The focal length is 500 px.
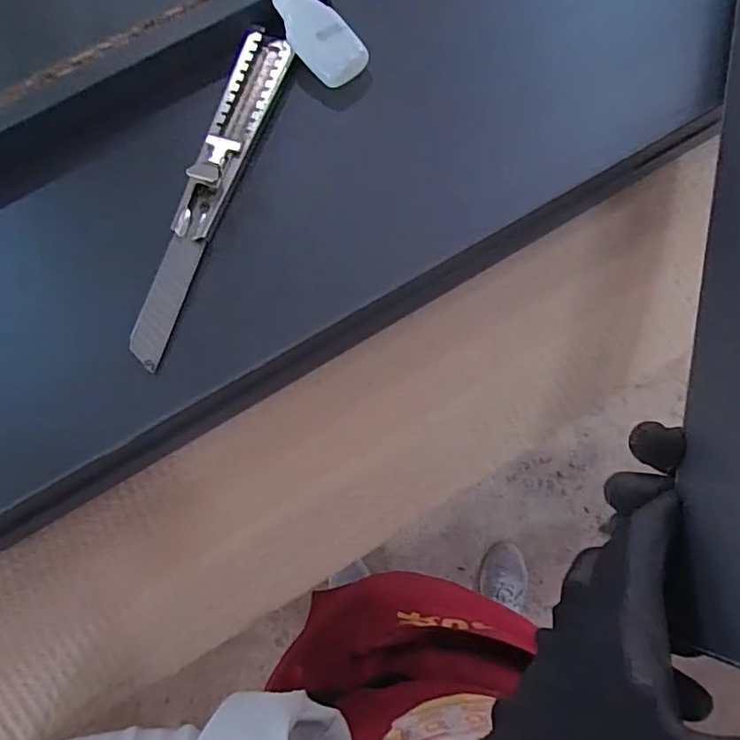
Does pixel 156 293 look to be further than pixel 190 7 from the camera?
No

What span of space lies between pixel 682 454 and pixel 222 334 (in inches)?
8.81

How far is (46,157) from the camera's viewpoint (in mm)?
300

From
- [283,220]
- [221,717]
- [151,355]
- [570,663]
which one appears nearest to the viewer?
[570,663]

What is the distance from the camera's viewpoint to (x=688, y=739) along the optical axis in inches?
5.66

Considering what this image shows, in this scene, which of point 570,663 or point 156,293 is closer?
point 570,663

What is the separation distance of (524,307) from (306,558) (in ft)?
0.605

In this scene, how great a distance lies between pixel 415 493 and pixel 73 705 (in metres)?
0.204

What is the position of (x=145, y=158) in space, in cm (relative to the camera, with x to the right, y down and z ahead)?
(-14.8, -13.9, 33.3)

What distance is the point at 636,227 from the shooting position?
0.301m

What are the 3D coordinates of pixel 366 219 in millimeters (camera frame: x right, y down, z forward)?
(-2, -90, 301)

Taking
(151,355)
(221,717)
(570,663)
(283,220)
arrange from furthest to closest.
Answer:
(283,220), (151,355), (221,717), (570,663)

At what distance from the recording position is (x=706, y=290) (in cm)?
24.3

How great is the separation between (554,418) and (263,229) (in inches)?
7.58

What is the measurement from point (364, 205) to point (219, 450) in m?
0.163

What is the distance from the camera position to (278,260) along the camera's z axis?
0.913 feet

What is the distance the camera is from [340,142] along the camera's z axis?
0.960ft

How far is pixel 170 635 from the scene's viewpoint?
25.7cm

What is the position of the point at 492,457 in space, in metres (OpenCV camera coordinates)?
(0.068, 0.048, 0.279)

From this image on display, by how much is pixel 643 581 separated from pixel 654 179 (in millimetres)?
246

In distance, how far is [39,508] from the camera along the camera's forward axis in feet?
0.810

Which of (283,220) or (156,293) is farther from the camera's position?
(283,220)

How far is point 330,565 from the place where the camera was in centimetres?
26.8
